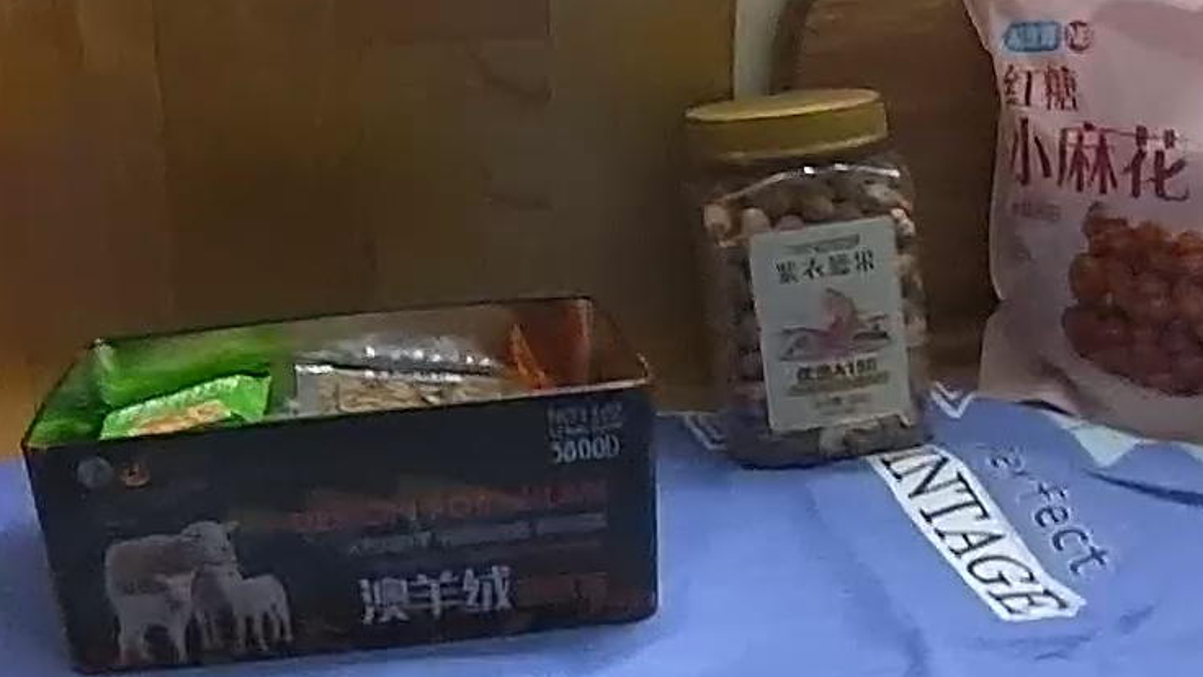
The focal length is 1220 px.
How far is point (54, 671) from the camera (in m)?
0.402
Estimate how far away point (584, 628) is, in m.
0.410
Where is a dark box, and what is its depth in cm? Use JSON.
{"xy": [291, 535], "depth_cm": 38.8}
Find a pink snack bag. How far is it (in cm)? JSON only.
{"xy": [1190, 130], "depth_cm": 43.9}
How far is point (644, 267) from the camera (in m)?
0.586
